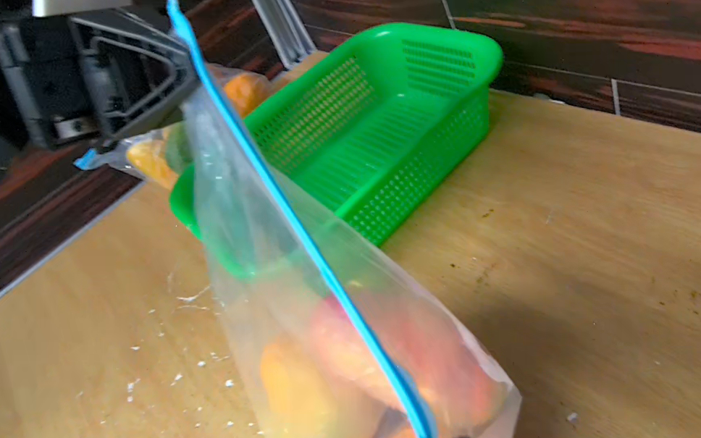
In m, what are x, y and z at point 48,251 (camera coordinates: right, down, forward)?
(-0.504, 0.049, 0.910)

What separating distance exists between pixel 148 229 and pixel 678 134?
2.299ft

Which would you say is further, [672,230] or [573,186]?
[573,186]

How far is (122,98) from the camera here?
11.64 inches

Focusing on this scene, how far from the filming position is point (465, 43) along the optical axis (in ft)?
1.840

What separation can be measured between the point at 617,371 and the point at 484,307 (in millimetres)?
119

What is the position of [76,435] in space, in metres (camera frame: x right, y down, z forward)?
(-0.272, 0.203, 0.547)

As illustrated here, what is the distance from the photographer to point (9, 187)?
848mm

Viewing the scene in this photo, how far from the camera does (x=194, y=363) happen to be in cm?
54.3

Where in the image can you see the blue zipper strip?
(306,245)

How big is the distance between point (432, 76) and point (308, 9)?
38.5 cm

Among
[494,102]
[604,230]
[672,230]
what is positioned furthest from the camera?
[494,102]

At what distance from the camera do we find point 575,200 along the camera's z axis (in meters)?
0.460

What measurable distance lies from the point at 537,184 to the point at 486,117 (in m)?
0.106

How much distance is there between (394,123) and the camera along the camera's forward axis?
0.676 m

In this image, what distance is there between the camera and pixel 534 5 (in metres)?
0.503

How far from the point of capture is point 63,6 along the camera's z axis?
0.298m

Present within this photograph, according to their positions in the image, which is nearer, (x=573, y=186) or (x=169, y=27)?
(x=169, y=27)
